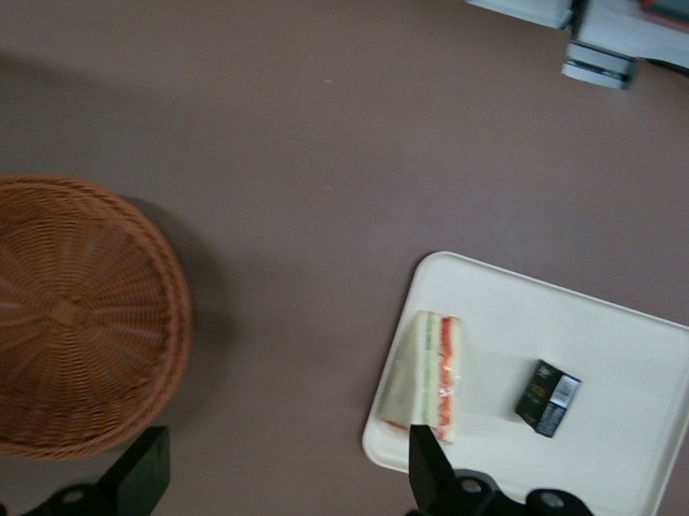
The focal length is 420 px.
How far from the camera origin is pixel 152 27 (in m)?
0.46

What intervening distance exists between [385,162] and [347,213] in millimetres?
73

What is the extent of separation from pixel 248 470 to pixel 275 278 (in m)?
0.23

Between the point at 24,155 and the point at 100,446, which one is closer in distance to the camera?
the point at 100,446

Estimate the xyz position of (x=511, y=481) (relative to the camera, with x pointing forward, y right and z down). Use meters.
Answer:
(0.507, 0.201, 0.266)

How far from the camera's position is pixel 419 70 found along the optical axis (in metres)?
0.48

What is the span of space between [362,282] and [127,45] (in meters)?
0.37

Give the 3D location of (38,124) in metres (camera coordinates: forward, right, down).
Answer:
(0.461, -0.343, -0.155)

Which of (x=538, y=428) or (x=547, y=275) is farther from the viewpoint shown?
(x=547, y=275)

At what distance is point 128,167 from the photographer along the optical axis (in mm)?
468

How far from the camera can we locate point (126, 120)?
0.47m

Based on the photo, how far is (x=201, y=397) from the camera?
0.49 m

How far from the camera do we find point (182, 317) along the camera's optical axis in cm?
42.8

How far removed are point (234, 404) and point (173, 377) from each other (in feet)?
0.29

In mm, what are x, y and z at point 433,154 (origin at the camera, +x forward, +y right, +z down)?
(483, 99, -127)

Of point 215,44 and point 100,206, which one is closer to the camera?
point 100,206

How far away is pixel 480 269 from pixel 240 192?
29.2cm

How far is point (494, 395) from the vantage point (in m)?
0.50

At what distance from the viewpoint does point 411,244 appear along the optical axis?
48.8cm

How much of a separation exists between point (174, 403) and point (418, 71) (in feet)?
1.56

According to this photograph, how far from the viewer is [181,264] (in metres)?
0.48
